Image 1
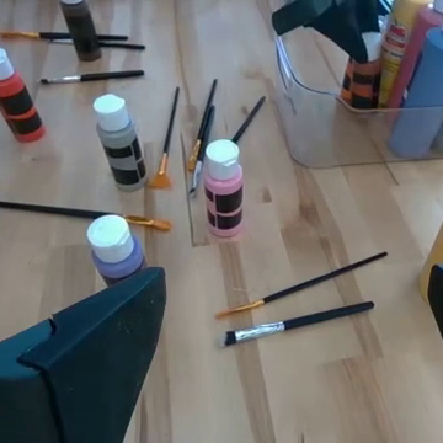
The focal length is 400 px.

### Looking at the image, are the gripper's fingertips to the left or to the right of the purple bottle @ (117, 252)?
Right.

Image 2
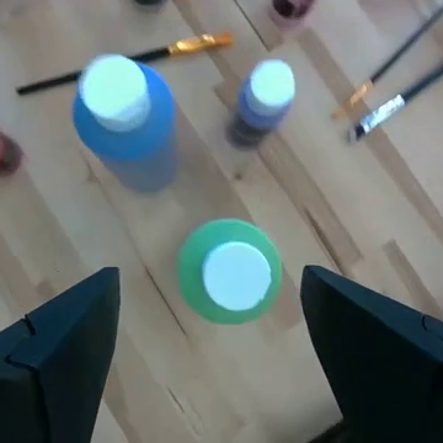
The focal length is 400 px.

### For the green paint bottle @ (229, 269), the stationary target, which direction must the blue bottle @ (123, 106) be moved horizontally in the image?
Right.

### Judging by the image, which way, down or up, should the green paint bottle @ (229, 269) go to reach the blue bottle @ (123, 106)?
Up.

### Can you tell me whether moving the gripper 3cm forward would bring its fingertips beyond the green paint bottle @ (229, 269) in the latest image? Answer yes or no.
No.

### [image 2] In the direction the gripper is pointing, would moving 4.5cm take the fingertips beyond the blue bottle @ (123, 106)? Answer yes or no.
No.

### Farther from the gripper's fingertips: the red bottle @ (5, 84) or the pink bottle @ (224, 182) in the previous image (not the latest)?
The red bottle.

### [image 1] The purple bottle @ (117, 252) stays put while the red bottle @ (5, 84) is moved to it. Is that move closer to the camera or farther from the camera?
Closer.

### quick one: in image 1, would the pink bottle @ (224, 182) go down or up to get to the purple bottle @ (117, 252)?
Down.

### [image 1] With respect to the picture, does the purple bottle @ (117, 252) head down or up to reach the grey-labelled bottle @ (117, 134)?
Up.

